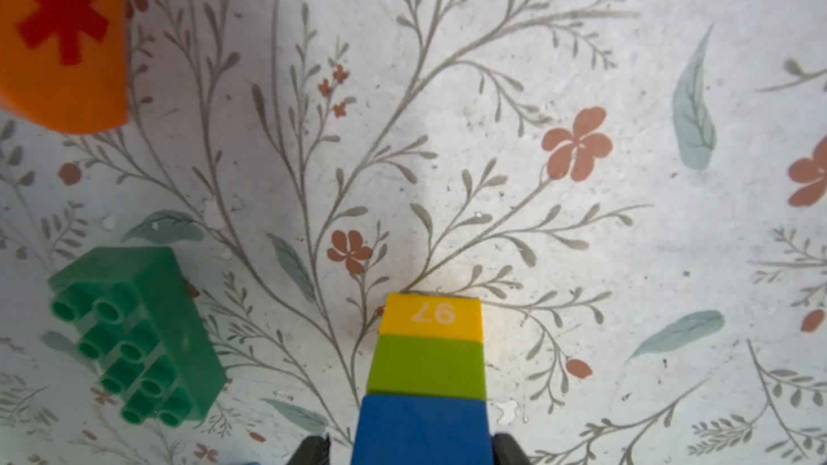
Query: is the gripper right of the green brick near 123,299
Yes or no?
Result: yes
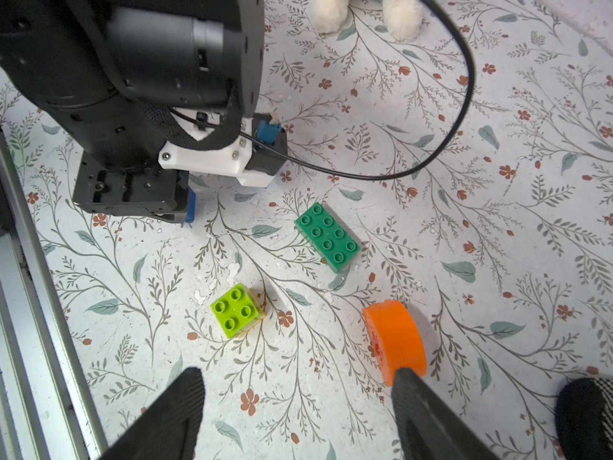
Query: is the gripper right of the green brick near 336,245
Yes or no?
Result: no
